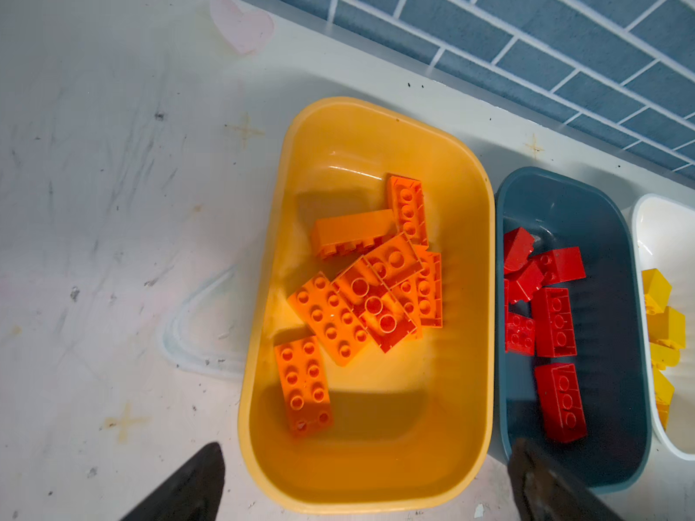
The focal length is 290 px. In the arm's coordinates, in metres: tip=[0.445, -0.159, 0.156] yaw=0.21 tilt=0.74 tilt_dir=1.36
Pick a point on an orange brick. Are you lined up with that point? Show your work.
Orange brick: pixel (302, 375)
Where the gripper would land, going straight down: (300, 391)
Error right in the picture ≈ 0.001 m
Error up in the picture ≈ 0.011 m
Picture right, in the arm's axes = (cos(yaw), sin(yaw)) = (cos(0.21), sin(0.21)) = (0.978, 0.208)
Picture up, in the arm's axes = (-sin(yaw), cos(yaw)) = (-0.208, 0.978)
Move = error right × picture right + error up × picture up = 0.001 × (0.978, 0.208) + 0.011 × (-0.208, 0.978) = (-0.001, 0.011) m
Target = tip + move = (0.445, -0.159) + (-0.001, 0.011) = (0.444, -0.148) m
Distance to move = √((-0.001)² + 0.011²) = 0.011 m
Lined up (within 0.02 m)? 0.011 < 0.02, so yes
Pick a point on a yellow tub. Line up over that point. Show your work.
Yellow tub: pixel (398, 456)
Where the gripper would land, going straight down: (300, 391)
Error right in the picture ≈ 0.075 m
Error up in the picture ≈ -0.048 m
Picture right, in the arm's axes = (cos(yaw), sin(yaw)) = (cos(0.21), sin(0.21)) = (0.978, 0.208)
Picture up, in the arm's axes = (-sin(yaw), cos(yaw)) = (-0.208, 0.978)
Move = error right × picture right + error up × picture up = 0.075 × (0.978, 0.208) + (-0.048) × (-0.208, 0.978) = (0.083, -0.031) m
Target = tip + move = (0.445, -0.159) + (0.083, -0.031) = (0.528, -0.190) m
Distance to move = √(0.083² + (-0.031)²) = 0.089 m
Already lined up (within 0.02 m)? 0.089 ≥ 0.02, so no
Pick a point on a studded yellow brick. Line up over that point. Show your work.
Studded yellow brick: pixel (656, 285)
Where the gripper would land, going straight down: (300, 391)
Error right in the picture ≈ 0.405 m
Error up in the picture ≈ 0.094 m
Picture right, in the arm's axes = (cos(yaw), sin(yaw)) = (cos(0.21), sin(0.21)) = (0.978, 0.208)
Picture up, in the arm's axes = (-sin(yaw), cos(yaw)) = (-0.208, 0.978)
Move = error right × picture right + error up × picture up = 0.405 × (0.978, 0.208) + 0.094 × (-0.208, 0.978) = (0.377, 0.176) m
Target = tip + move = (0.445, -0.159) + (0.377, 0.176) = (0.822, 0.017) m
Distance to move = √(0.377² + 0.176²) = 0.416 m
Already lined up (within 0.02 m)? 0.416 ≥ 0.02, so no
